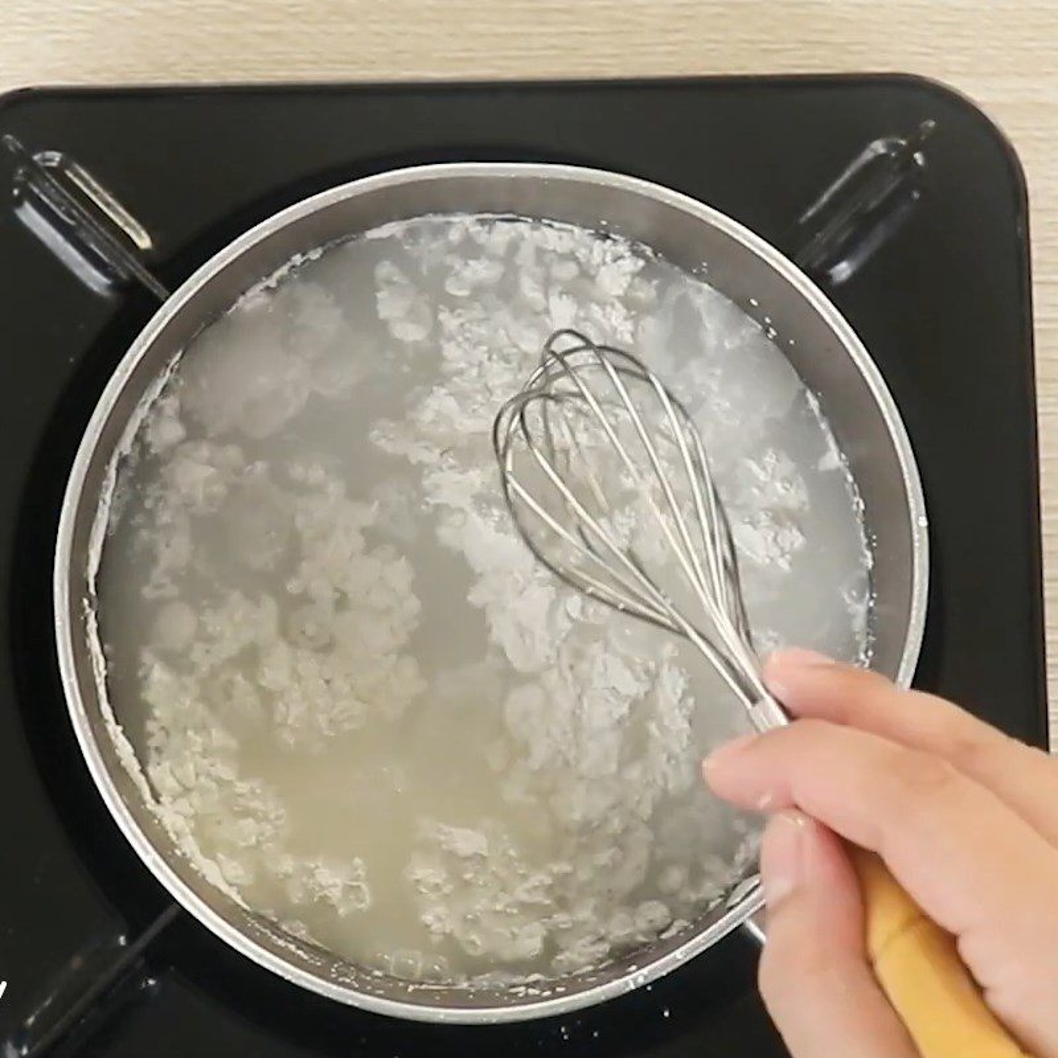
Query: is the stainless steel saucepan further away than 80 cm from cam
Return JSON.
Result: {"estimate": false}
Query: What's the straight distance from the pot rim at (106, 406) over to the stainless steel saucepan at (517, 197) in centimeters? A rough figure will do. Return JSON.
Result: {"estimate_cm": 10}
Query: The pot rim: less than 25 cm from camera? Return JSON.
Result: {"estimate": false}
